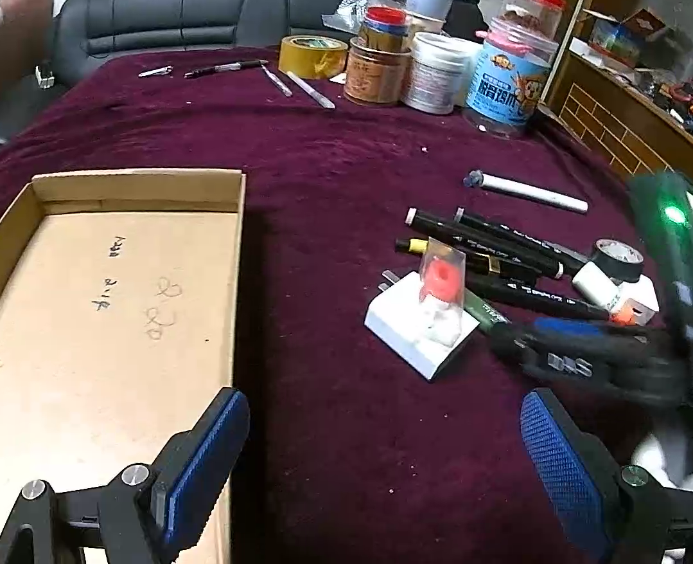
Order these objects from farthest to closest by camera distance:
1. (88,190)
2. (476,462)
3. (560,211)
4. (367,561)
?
1. (560,211)
2. (88,190)
3. (476,462)
4. (367,561)

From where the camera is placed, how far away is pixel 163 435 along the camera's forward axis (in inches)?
7.07

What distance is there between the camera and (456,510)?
0.577 feet

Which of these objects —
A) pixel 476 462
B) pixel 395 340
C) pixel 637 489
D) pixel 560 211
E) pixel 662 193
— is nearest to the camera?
pixel 637 489

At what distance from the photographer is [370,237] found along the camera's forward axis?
31.2cm

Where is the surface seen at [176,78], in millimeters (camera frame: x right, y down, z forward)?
(-258, -300, 493)

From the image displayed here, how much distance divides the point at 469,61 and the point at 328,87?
8.05 inches

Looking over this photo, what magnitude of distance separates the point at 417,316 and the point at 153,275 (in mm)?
174

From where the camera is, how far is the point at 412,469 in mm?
191

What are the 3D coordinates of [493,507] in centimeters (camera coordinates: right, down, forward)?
(7.7, 12.2, 17.8)

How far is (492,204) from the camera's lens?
377mm

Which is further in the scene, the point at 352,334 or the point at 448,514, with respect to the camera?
the point at 352,334

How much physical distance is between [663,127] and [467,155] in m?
0.853

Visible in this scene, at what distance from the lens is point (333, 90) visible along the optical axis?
1.693ft

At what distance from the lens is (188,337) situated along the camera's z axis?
0.725 feet

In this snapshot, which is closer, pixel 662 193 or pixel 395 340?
pixel 662 193

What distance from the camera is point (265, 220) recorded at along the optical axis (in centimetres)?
30.8

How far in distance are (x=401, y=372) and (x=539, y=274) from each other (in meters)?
0.161

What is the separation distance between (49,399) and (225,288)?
137 mm

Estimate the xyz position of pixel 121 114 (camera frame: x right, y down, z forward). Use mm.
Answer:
(-284, -206, 401)

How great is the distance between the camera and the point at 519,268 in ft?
0.955

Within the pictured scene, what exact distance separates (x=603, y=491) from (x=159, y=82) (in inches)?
24.77

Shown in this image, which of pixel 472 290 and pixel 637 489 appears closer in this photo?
pixel 637 489
